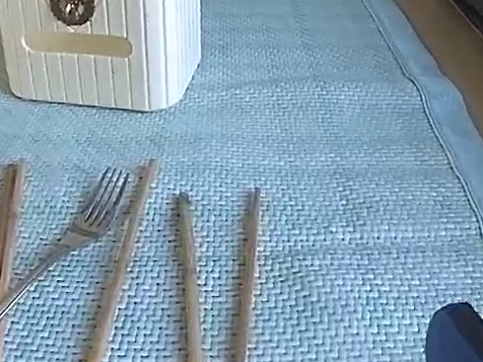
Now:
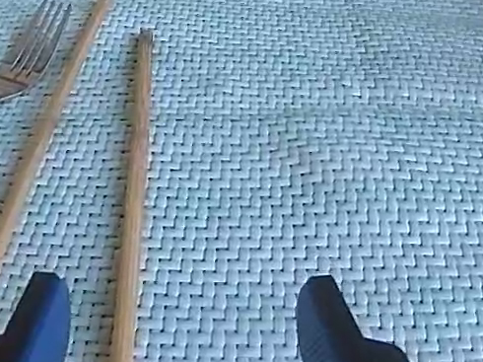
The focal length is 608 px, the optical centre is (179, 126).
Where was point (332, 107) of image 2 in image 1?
[323, 247]
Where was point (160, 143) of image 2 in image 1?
[203, 277]
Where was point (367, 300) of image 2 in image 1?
out of view
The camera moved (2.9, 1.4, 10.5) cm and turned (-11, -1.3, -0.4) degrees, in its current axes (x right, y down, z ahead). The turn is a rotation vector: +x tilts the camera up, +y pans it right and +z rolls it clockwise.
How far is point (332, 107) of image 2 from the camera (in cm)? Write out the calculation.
Same point in image 1: (323, 247)
Lens distortion: too large to triangulate
Depth ≈ 26.1 cm
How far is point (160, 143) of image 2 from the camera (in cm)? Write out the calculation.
Same point in image 1: (203, 277)
Lens distortion: small
With the camera's turn undone = (203, 277) rotated by (11, 1.3, 0.4) degrees = (215, 158)
Parallax in x = 215 − 160 = 55 px
Pixels from centre = 215 − 179 = 36 px
Depth = (focal length × move right − pixels from centre × move ahead) ÷ parallax = (608 × 2.9 − 36 × 10.5) ÷ 55 = (1763.2 − 378) ÷ 55 = 1385.2 ÷ 55 = 25.2 cm
